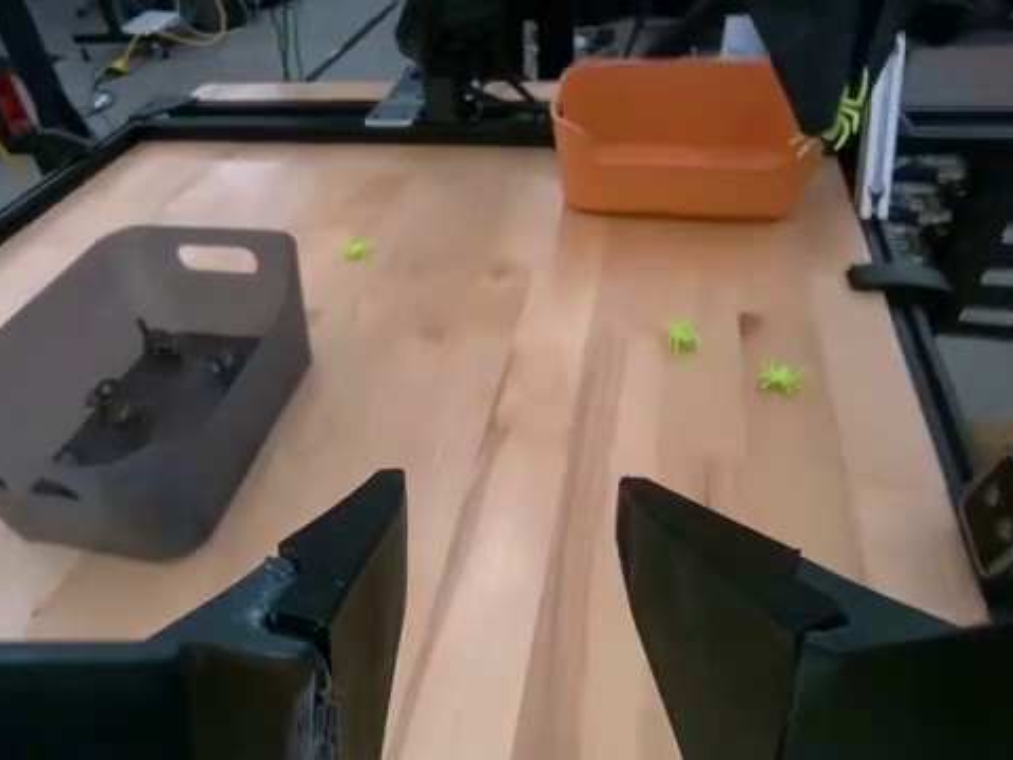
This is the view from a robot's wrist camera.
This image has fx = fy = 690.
**Question:** From which side should air be blown at the dark grey tray located at <106, 471> to move it away from the photo's middle, left or right?
**Answer:** Right.

**Question:** Is the green spider located at <781, 378> closer to the image's left edge than to its right edge?
**Answer:** No.

